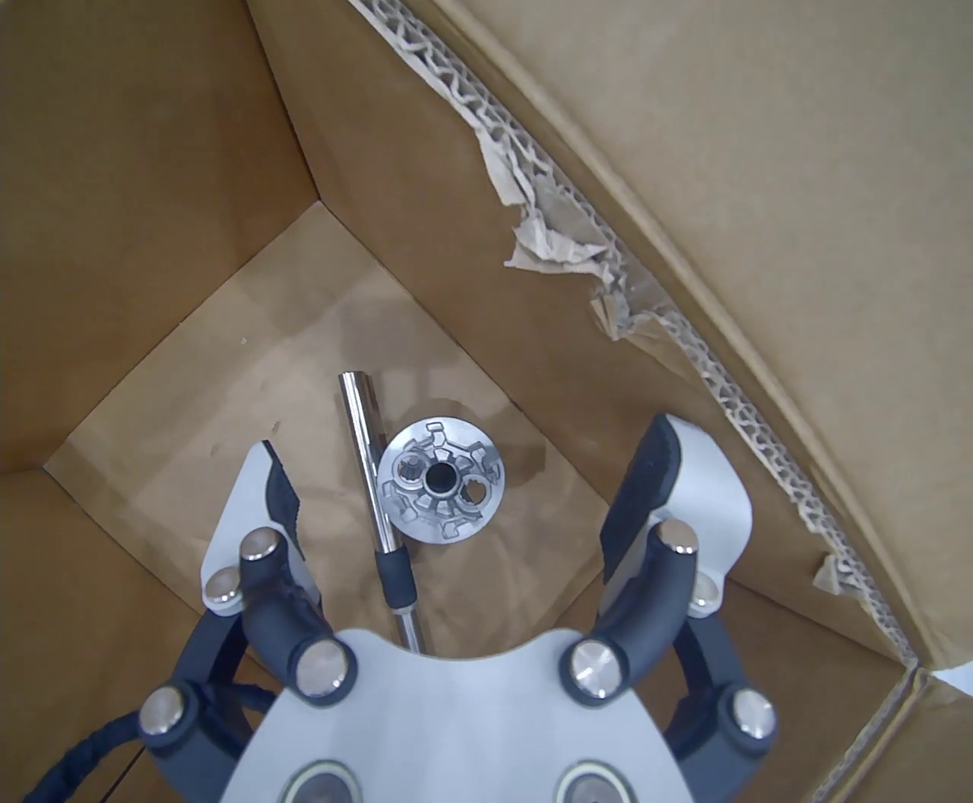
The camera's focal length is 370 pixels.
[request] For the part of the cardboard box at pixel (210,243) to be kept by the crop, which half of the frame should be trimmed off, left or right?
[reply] right
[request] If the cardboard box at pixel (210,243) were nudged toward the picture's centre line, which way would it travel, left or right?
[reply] right
